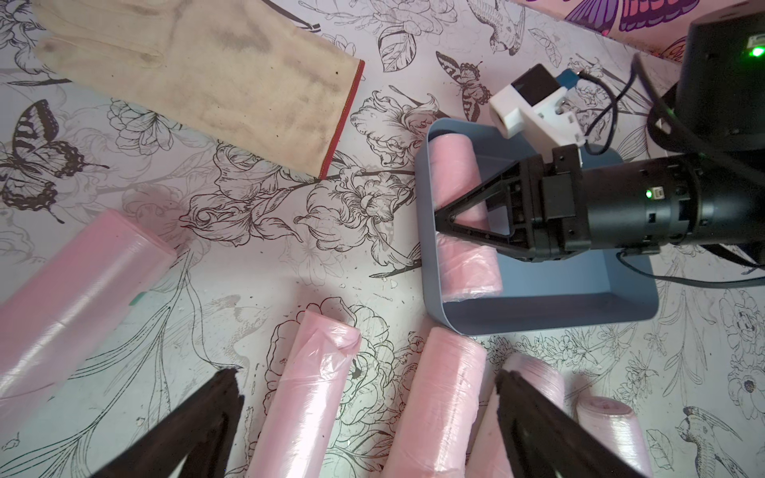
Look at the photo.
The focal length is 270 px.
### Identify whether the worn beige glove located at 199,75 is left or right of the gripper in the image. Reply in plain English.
That's left.

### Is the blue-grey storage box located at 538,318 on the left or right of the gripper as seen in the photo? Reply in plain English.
Right, that's it.

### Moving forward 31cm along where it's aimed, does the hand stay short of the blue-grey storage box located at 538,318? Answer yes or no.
No

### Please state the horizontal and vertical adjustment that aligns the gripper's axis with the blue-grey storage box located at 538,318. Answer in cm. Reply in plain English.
It's 16.5cm right and 10.0cm down in the gripper's frame.

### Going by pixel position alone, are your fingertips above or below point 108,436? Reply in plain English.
The fingertips appear above point 108,436 in the image.

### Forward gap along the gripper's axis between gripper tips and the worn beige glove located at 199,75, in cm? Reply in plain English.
It's 18.5cm.

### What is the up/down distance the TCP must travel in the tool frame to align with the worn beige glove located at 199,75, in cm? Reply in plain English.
9.8cm up.

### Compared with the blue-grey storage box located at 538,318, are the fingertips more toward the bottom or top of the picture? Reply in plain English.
The fingertips are closer to the bottom edge than the blue-grey storage box located at 538,318.

